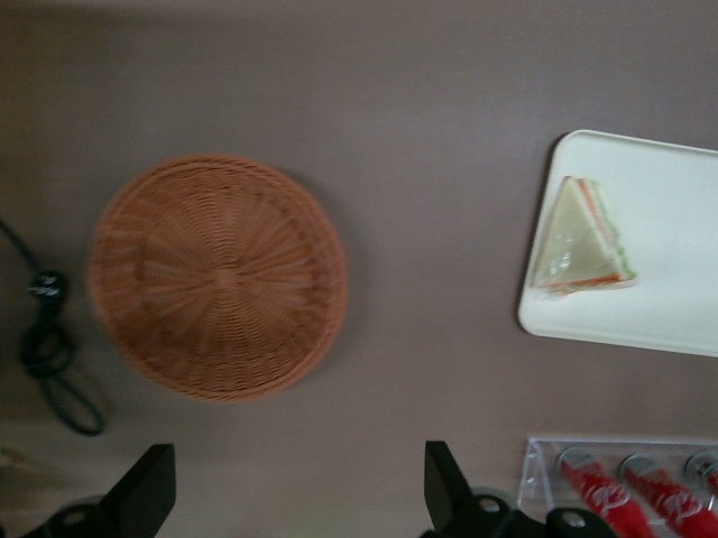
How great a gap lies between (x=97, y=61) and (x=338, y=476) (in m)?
0.60

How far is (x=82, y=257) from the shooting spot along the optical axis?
525 millimetres

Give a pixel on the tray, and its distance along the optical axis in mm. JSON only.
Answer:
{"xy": [661, 319], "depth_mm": 584}

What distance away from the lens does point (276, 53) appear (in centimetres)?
50.3

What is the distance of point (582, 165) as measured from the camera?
544mm

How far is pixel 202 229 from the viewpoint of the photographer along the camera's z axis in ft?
1.70

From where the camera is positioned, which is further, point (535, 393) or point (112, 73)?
point (535, 393)

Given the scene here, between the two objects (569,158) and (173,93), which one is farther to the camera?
(569,158)

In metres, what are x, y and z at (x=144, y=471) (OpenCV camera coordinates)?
(-0.060, 0.054, 0.119)

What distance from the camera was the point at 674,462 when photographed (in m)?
0.62

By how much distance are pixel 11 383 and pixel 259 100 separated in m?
0.47

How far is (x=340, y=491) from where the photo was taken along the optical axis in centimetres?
59.8

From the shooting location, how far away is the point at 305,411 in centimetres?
57.6

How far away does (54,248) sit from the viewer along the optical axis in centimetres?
52.2

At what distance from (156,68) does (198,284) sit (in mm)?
254

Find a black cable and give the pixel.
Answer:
[49, 358]

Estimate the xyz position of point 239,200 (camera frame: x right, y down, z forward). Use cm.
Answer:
(-14.4, -8.8, 51.2)

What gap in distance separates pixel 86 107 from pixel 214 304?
0.27 m

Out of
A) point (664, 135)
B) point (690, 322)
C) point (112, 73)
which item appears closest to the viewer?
point (112, 73)
